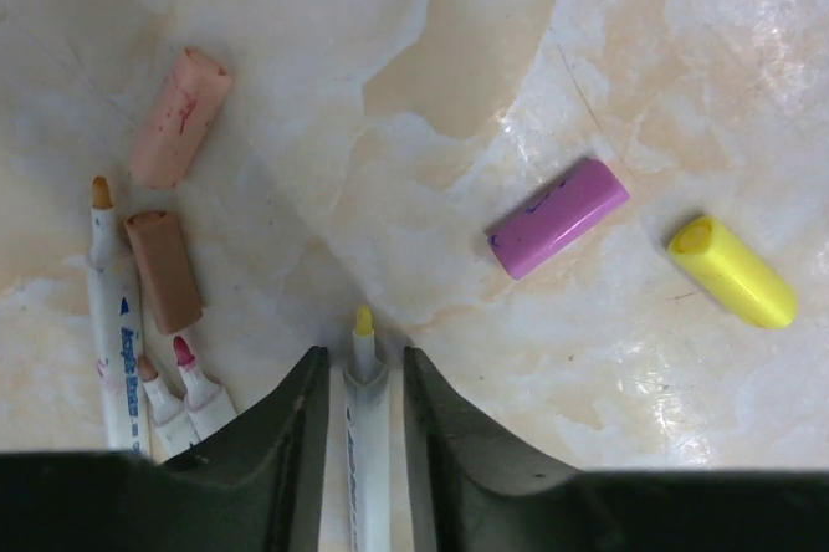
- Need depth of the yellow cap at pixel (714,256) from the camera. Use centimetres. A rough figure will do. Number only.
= 12
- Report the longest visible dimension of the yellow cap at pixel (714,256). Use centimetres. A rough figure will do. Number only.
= 3
